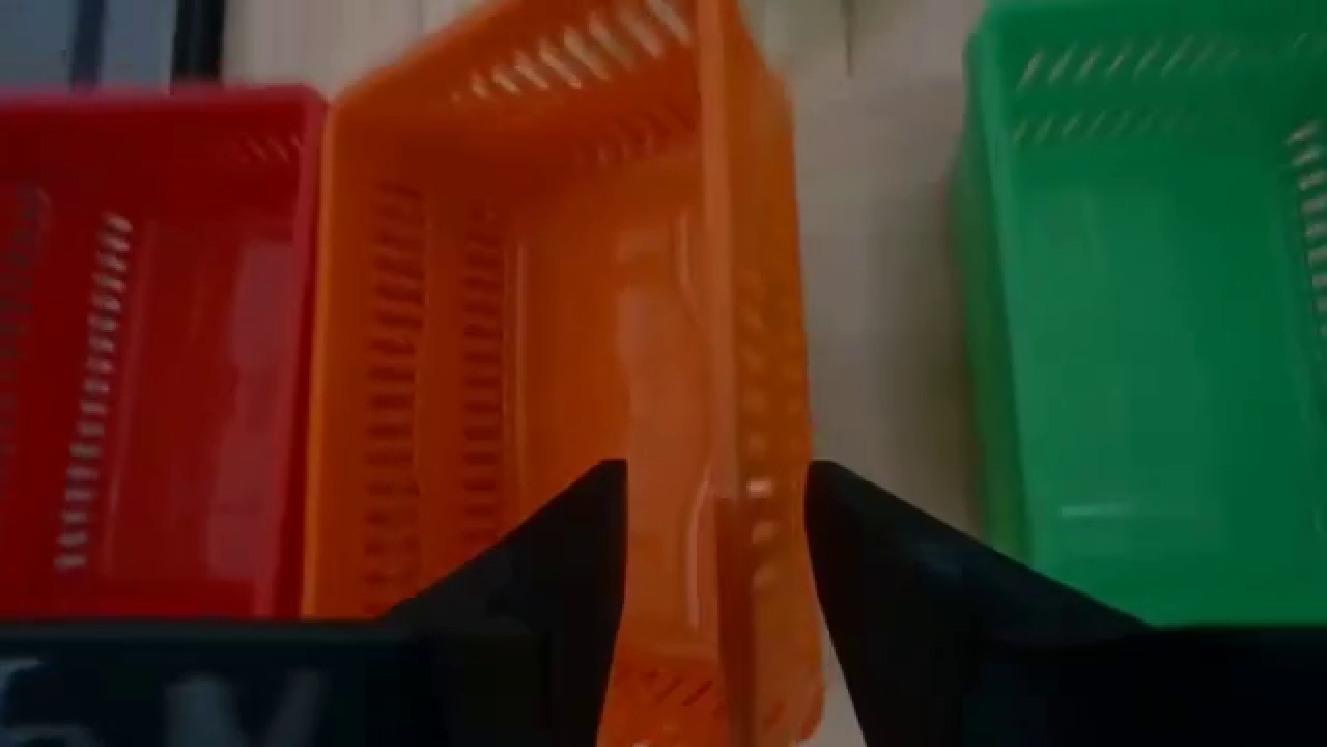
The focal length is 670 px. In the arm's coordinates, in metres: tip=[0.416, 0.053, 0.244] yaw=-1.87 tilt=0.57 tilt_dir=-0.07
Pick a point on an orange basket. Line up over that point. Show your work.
Orange basket: at (477, 210)
Going straight down, the gripper lands at: (729, 496)
Gap right in the image ~ -0.080 m
Gap up in the image ~ 0.089 m
Image right, in the arm's axes = (cos(yaw), sin(yaw)) = (cos(-1.87), sin(-1.87)) = (-0.295, -0.956)
Image up, in the arm's axes = (-sin(yaw), cos(yaw)) = (0.956, -0.295)
Move = gap right * image right + gap up * image up = -0.080 * (-0.295, -0.956) + 0.089 * (0.956, -0.295) = (0.109, 0.050) m
New position = tip + move = (0.416, 0.053) + (0.109, 0.050) = (0.525, 0.103) m
Length of the move = sqrt(0.109**2 + 0.050**2) = 0.120 m
Lined up before the move (within 0.02 m)? 0.120 >= 0.02, so no
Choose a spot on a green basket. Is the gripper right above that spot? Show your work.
Green basket: at (1141, 185)
Going straight down, the gripper lands at: (729, 496)
Gap right in the image ~ 0.122 m
Gap up in the image ~ 0.095 m
Image right, in the arm's axes = (cos(yaw), sin(yaw)) = (cos(-1.87), sin(-1.87)) = (-0.295, -0.956)
Image up, in the arm's axes = (-sin(yaw), cos(yaw)) = (0.956, -0.295)
Move = gap right * image right + gap up * image up = 0.122 * (-0.295, -0.956) + 0.095 * (0.956, -0.295) = (0.055, -0.145) m
New position = tip + move = (0.416, 0.053) + (0.055, -0.145) = (0.471, -0.092) m
Length of the move = sqrt(0.055**2 + (-0.145)**2) = 0.155 m
Lined up (within 0.02 m)? 0.155 >= 0.02, so no
